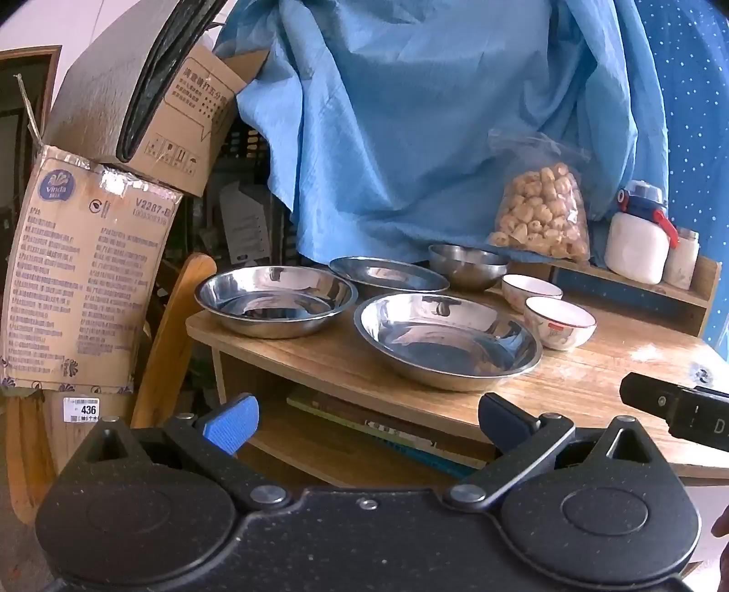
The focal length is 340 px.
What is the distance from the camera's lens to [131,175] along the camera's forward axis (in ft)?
0.993

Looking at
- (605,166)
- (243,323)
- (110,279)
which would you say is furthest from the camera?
(605,166)

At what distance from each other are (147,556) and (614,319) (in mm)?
589

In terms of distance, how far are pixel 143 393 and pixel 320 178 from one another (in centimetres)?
39.8

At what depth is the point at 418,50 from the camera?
401 millimetres

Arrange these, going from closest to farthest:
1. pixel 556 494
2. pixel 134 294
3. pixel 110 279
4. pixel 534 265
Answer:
pixel 556 494, pixel 110 279, pixel 134 294, pixel 534 265

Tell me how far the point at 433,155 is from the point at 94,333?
560mm

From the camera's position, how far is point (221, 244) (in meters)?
0.669

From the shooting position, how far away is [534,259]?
473mm

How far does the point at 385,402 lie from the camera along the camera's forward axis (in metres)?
0.235

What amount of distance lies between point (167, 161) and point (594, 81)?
2.058ft

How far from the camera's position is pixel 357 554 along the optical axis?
45 millimetres

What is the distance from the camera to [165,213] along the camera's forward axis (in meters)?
0.359

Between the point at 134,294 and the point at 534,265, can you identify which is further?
the point at 534,265

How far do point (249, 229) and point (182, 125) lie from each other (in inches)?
9.99

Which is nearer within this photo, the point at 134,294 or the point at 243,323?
the point at 243,323

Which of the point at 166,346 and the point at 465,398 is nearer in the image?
the point at 465,398

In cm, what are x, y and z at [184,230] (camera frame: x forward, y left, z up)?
(64.7, 39.9, 18.7)

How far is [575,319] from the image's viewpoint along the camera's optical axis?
349 millimetres

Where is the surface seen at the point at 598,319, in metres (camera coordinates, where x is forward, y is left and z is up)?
(0.433, -0.348, -0.005)

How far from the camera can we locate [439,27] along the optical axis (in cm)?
38.8

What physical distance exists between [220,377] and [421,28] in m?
0.580

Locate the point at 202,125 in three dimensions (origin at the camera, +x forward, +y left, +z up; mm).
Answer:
(368, 224, 256)
